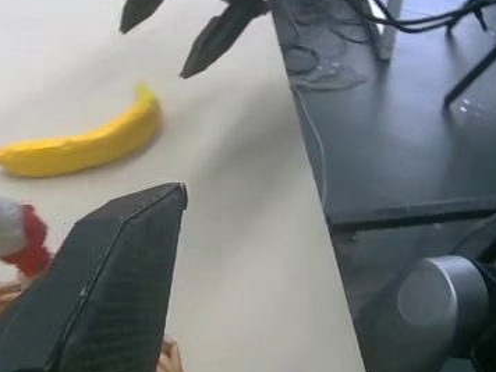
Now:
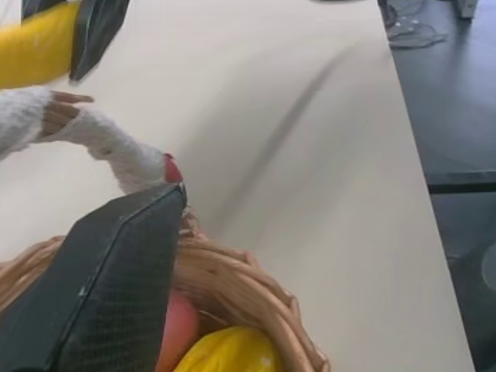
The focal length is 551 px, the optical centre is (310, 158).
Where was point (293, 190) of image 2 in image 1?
[196, 236]
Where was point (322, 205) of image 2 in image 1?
[226, 250]
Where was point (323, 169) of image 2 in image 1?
[227, 213]
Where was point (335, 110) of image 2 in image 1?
[238, 154]
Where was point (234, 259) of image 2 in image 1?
hidden
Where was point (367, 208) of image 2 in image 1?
[270, 249]
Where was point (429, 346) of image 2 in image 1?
out of view
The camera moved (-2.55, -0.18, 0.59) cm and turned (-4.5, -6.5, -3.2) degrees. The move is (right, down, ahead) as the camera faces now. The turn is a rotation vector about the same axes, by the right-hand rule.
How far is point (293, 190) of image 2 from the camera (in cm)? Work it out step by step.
Match in image 1: (196, 236)
Lens distortion: small
Without the rotation = (196, 236) rotated by (4.5, 6.5, 3.2) degrees = (258, 187)
Parallax in x = 258 − 293 = -35 px
Pixels from centre = 258 − 310 = -52 px
Depth = (focal length × move right − pixels from centre × move ahead) ÷ parallax = (551 × (-2.55) − (-52) × 0.59) ÷ (-35) = (-1405.05 − (-30.68)) ÷ (-35) = -1374.37 ÷ (-35) = 39.3 cm
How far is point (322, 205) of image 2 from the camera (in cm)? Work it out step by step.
Match in image 1: (226, 250)
Lens distortion: small
Without the rotation = (226, 250) rotated by (4.5, 6.5, 3.2) degrees = (286, 202)
Parallax in x = 286 − 322 = -36 px
Pixels from centre = 286 − 310 = -24 px
Depth = (focal length × move right − pixels from centre × move ahead) ÷ parallax = (551 × (-2.55) − (-24) × 0.59) ÷ (-36) = (-1405.05 − (-14.16)) ÷ (-36) = -1390.89 ÷ (-36) = 38.6 cm
